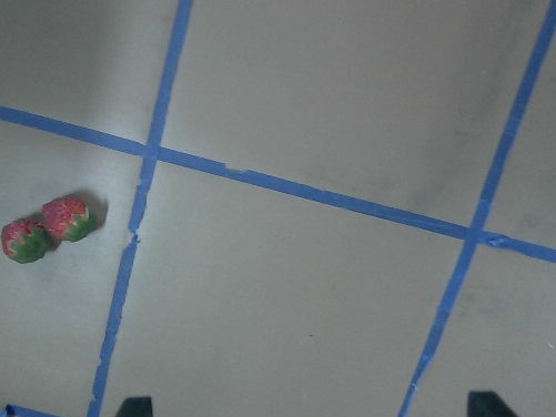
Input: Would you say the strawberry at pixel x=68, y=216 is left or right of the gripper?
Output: left
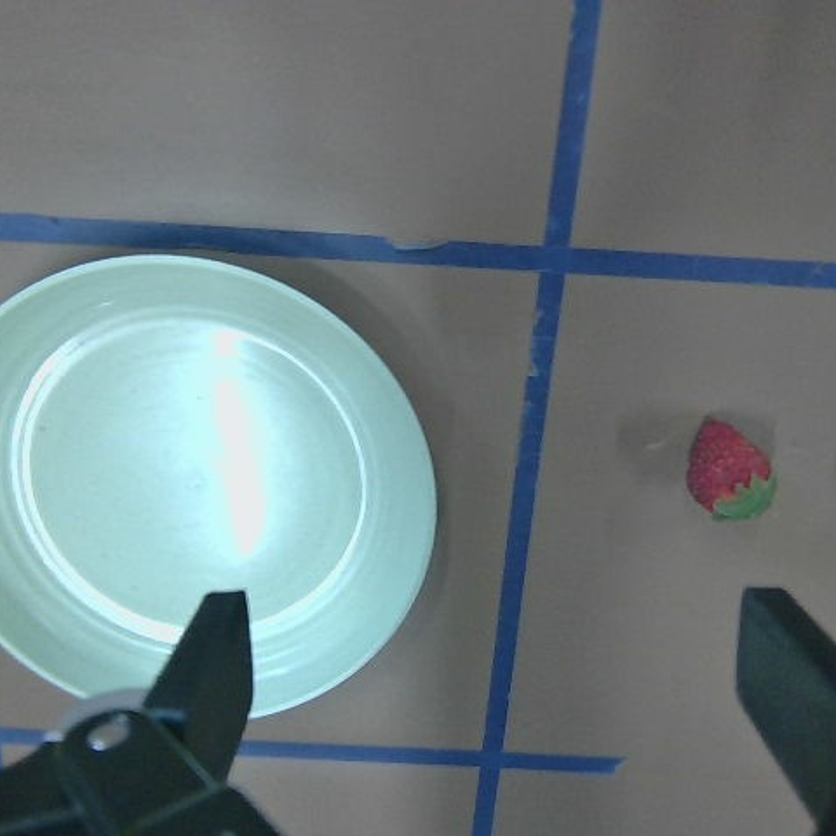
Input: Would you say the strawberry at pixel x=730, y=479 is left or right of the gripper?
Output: right
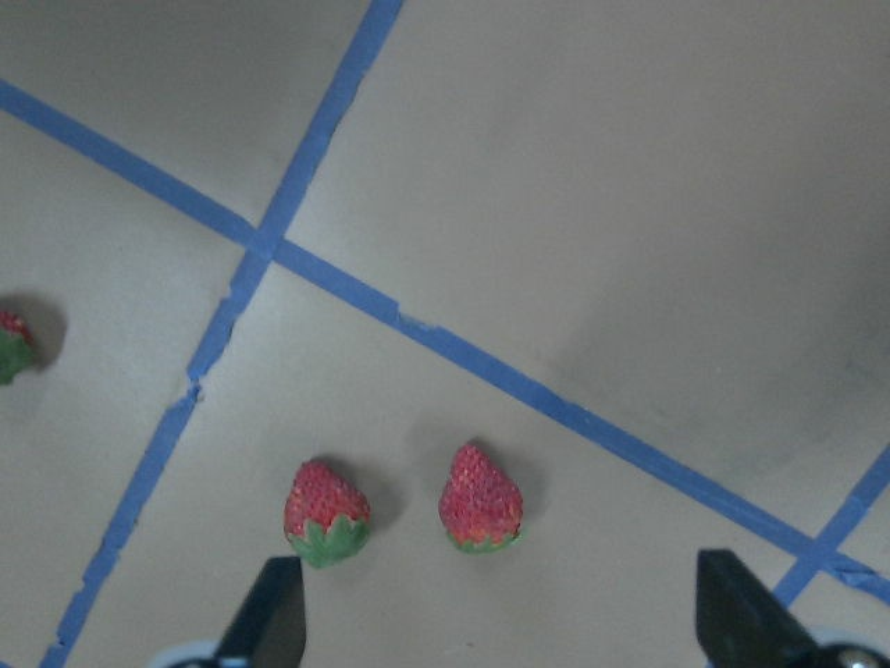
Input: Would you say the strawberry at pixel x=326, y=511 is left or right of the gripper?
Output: left
